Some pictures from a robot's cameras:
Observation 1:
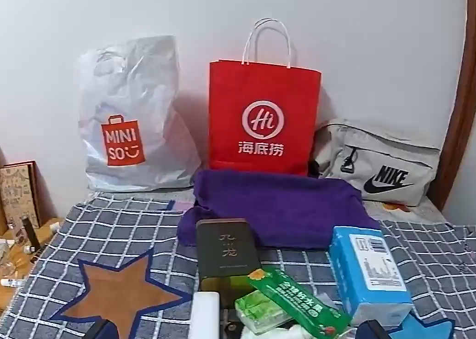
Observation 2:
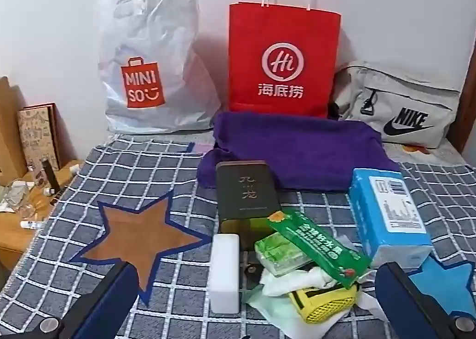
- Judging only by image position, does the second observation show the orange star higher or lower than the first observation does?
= higher
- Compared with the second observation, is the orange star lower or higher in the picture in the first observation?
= lower
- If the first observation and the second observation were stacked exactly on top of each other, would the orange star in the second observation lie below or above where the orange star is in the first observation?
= above
